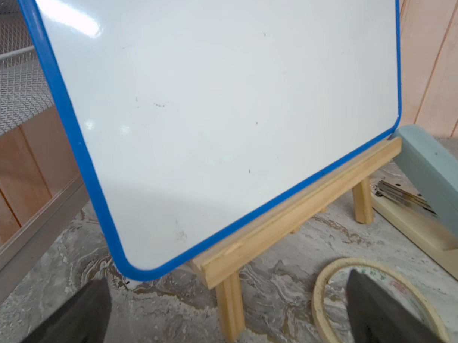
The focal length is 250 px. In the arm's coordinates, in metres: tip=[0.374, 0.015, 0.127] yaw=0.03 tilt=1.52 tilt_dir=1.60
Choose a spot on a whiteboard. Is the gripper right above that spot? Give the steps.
Whiteboard: pixel (224, 70)
Where the gripper would land: below the picture
Gap right in the picture ≈ -0.001 m
Gap up in the picture ≈ 0.094 m
Picture right, in the arm's axes = (cos(yaw), sin(yaw)) = (cos(0.03), sin(0.03)) = (1.000, 0.030)
Picture up, in the arm's axes = (-sin(yaw), cos(yaw)) = (-0.030, 1.000)
Move = gap right * picture right + gap up * picture up = -0.001 * (1.000, 0.030) + 0.094 * (-0.030, 1.000) = (-0.004, 0.094) m
New position = tip + move = (0.374, 0.015) + (-0.004, 0.094) = (0.370, 0.109) m
Length of the move = sqrt((-0.004)^2 + 0.094^2) = 0.094 m
Lined up (within 0.02 m)? 0.094 >= 0.02, so no
